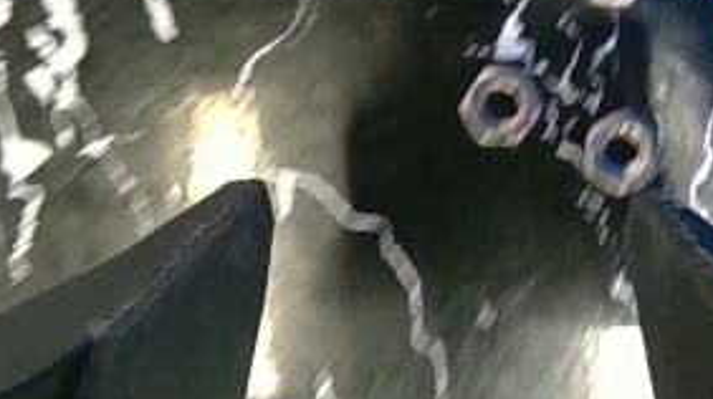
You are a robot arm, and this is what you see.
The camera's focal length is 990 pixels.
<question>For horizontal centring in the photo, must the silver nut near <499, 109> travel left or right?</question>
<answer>left</answer>
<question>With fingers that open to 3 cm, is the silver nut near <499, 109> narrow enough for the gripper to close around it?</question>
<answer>yes</answer>
